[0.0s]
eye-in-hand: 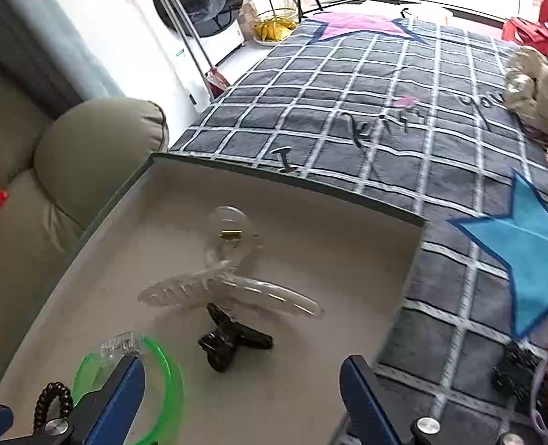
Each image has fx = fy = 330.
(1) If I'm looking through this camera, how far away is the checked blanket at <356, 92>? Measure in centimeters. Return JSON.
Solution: {"result_cm": 29.7}
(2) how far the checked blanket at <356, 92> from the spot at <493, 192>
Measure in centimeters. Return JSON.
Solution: {"result_cm": 16.2}
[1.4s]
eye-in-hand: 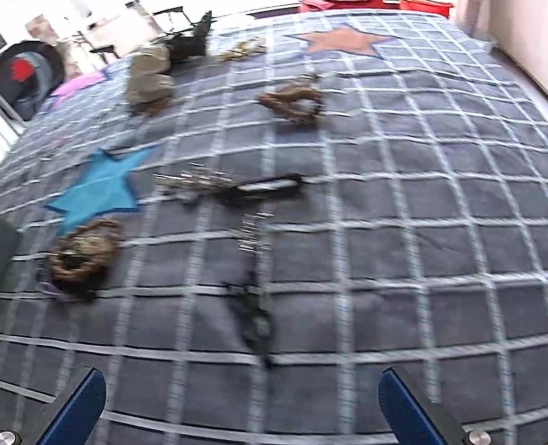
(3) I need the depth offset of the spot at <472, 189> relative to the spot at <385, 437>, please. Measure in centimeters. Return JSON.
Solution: {"result_cm": 7.7}
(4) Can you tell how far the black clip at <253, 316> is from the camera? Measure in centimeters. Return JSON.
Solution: {"result_cm": 16.5}
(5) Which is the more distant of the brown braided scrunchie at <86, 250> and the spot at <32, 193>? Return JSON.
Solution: {"result": "spot at <32, 193>"}
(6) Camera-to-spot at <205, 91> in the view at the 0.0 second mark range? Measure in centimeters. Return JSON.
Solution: {"result_cm": 135.9}
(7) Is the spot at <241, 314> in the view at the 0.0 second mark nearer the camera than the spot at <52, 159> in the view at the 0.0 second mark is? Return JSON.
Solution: {"result": true}
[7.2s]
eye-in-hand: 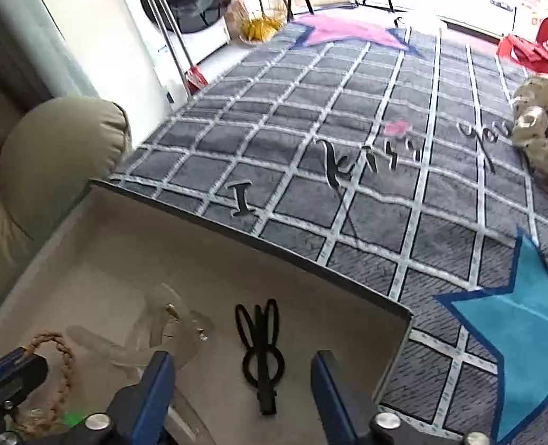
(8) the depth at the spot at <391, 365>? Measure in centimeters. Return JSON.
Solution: {"result_cm": 10.7}
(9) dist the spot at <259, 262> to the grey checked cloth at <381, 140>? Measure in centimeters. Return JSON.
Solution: {"result_cm": 14.3}
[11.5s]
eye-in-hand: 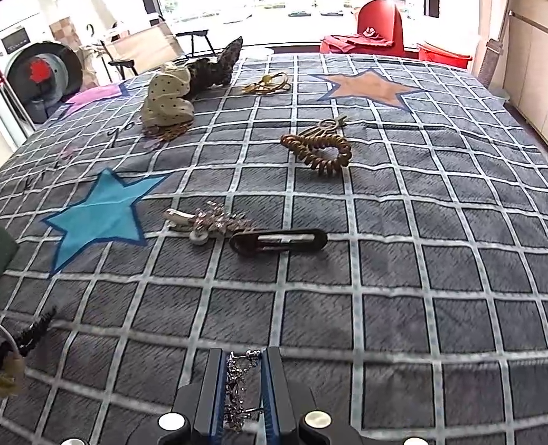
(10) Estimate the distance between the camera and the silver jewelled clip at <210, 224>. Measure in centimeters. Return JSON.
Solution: {"result_cm": 21.5}
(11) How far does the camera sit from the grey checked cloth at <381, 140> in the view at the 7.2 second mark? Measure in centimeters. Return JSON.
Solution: {"result_cm": 22.8}
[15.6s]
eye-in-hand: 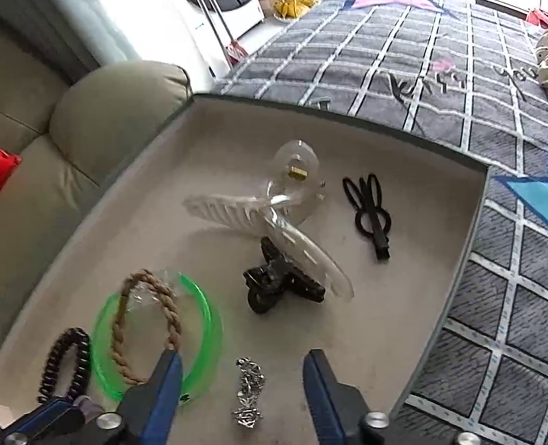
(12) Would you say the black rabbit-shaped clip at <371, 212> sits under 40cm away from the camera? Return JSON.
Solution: {"result": true}
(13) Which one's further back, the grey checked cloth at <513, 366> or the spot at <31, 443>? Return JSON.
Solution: {"result": "grey checked cloth at <513, 366>"}
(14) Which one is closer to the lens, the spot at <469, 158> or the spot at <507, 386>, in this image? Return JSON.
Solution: {"result": "spot at <507, 386>"}
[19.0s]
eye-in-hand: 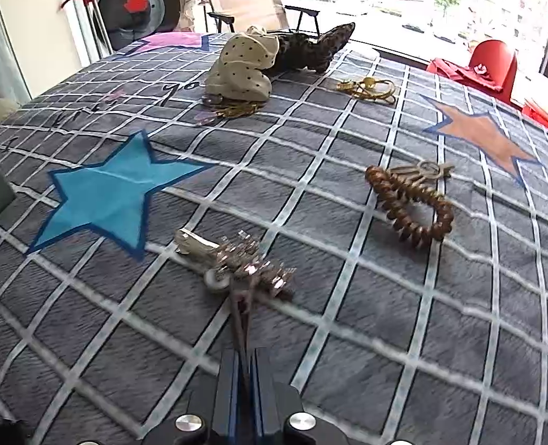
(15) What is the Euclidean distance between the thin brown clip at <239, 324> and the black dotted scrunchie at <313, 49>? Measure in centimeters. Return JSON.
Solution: {"result_cm": 29.7}
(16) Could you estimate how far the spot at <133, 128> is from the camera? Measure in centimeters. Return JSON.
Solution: {"result_cm": 25.7}
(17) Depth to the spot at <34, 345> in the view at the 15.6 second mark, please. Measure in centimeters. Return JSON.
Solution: {"result_cm": 16.8}
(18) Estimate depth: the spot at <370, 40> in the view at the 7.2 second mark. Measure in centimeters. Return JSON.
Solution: {"result_cm": 35.9}
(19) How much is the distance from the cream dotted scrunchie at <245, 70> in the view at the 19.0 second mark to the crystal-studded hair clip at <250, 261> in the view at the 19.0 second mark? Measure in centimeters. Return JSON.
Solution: {"result_cm": 19.6}
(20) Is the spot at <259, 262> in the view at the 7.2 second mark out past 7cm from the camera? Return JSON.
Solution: {"result": true}
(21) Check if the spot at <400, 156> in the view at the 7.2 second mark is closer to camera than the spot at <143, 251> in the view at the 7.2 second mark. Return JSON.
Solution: {"result": false}
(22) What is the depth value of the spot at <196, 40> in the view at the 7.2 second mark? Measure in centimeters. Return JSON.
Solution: {"result_cm": 153.5}
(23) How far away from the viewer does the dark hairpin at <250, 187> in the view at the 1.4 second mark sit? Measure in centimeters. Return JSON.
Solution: {"result_cm": 21.8}
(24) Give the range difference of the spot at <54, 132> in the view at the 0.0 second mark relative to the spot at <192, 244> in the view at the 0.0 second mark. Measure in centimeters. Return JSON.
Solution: {"result_cm": 38.8}
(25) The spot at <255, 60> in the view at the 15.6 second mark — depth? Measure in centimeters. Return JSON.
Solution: {"result_cm": 31.5}
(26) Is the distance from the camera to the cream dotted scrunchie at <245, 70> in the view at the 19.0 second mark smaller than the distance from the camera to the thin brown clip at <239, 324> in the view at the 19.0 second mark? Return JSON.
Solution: {"result": false}
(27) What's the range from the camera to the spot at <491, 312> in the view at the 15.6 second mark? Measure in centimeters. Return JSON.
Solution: {"result_cm": 13.1}
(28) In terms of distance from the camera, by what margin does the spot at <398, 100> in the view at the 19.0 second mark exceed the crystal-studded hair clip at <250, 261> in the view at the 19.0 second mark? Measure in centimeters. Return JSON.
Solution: {"result_cm": 15.3}
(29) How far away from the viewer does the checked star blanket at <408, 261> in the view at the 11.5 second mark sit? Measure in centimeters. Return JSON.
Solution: {"result_cm": 18.6}
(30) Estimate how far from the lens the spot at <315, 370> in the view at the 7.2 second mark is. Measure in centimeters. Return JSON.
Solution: {"result_cm": 10.3}
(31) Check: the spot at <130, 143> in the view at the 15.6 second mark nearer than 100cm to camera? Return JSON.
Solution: {"result": true}
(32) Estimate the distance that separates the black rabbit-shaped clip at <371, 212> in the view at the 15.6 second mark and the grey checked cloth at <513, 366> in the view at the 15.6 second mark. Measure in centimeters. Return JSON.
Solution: {"result_cm": 11.0}
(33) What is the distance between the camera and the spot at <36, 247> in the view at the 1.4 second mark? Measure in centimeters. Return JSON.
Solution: {"result_cm": 24.1}
